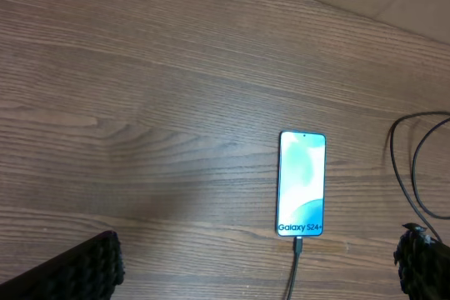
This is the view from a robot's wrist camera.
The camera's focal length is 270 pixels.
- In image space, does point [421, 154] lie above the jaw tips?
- Yes
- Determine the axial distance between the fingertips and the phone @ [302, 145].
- 0.306 meters
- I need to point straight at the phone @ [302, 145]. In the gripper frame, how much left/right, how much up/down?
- Right 0.078 meters; down 0.103 meters
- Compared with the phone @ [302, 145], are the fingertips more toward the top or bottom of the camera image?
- Bottom
